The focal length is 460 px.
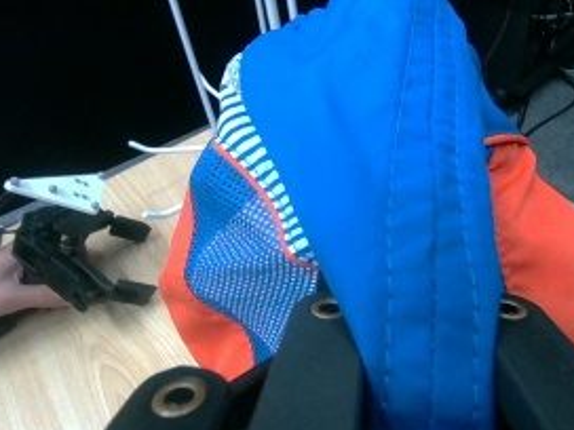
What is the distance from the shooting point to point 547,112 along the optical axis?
1657mm

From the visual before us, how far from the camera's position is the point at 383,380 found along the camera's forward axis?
0.066 meters

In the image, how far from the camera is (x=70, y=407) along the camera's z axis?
42.6 centimetres

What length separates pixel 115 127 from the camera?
5.005 ft

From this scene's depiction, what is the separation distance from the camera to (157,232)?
0.575 metres

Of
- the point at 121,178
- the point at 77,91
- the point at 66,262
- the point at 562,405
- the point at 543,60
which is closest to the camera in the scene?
the point at 562,405

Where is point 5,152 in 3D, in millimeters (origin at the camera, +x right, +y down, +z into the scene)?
(-794, -177, 1408)

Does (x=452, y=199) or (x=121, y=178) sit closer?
(x=452, y=199)

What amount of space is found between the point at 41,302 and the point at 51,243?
62mm

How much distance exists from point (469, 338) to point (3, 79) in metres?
1.502

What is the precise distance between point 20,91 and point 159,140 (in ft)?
1.361

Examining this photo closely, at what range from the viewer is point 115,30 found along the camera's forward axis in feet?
4.439

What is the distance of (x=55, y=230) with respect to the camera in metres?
0.448

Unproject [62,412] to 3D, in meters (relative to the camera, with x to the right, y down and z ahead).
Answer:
(-0.194, 0.173, 0.424)

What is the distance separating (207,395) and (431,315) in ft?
0.111

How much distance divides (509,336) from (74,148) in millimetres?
1603

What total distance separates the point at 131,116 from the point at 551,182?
4.484ft

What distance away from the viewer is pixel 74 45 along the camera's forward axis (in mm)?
1332

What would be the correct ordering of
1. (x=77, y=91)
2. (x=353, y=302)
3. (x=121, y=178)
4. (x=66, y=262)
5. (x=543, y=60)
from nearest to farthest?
1. (x=353, y=302)
2. (x=66, y=262)
3. (x=121, y=178)
4. (x=77, y=91)
5. (x=543, y=60)

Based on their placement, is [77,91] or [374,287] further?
[77,91]

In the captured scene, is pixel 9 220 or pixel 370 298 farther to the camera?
pixel 9 220

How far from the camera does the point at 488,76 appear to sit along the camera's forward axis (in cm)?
173.2

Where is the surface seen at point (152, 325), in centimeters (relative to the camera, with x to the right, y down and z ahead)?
(-13.1, 11.0, 47.3)
